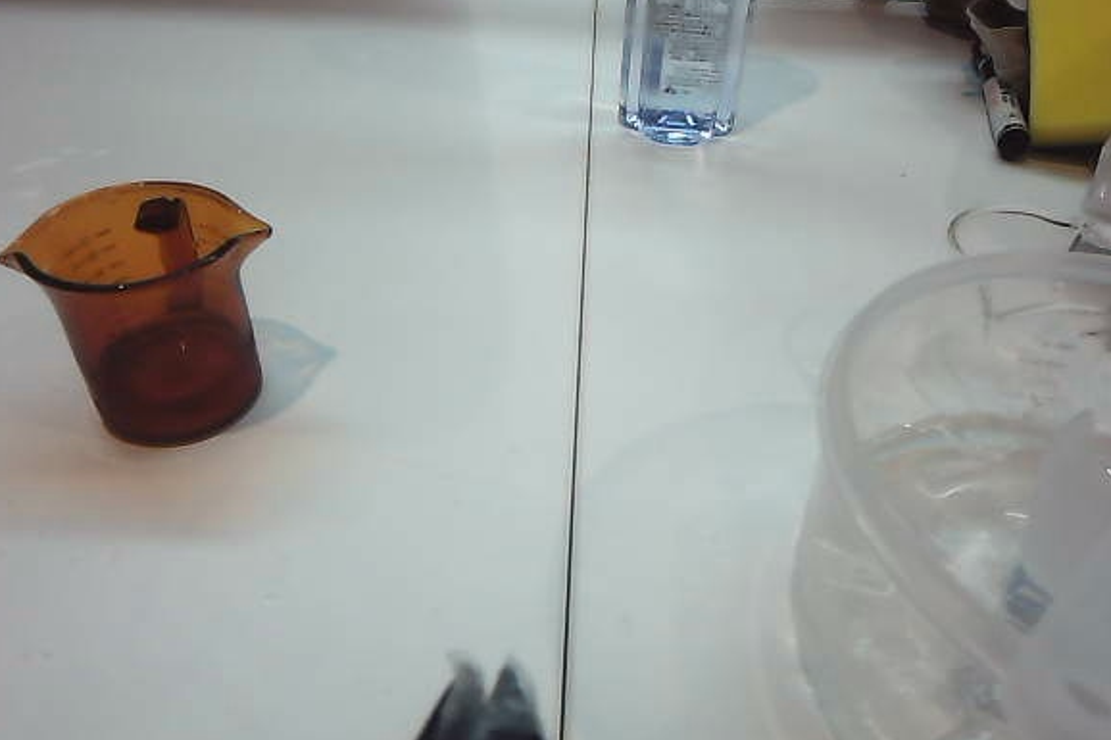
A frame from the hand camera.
Prompt: Who is nearer to the camera, the cup @ [145, 318] or the yellow sponge @ [1098, 29]?
Response: The cup is closer to the camera.

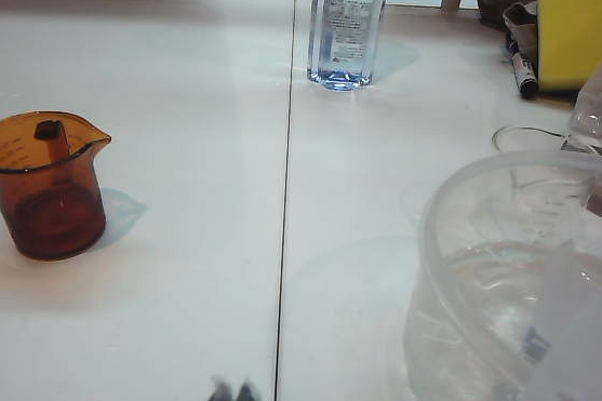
Prompt: Who is nearer to the camera, the amber cup @ [38, 183] or the marker @ [524, 69]?
Response: The amber cup is closer to the camera.

